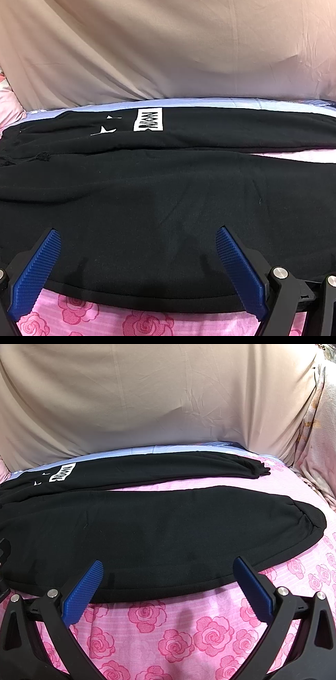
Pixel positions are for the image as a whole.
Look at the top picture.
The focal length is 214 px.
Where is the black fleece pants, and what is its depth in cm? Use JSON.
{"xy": [154, 202], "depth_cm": 21.7}
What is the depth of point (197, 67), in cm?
41.8
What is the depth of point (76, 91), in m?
0.535
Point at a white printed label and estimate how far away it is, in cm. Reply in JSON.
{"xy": [149, 119], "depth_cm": 40.6}
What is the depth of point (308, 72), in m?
0.361
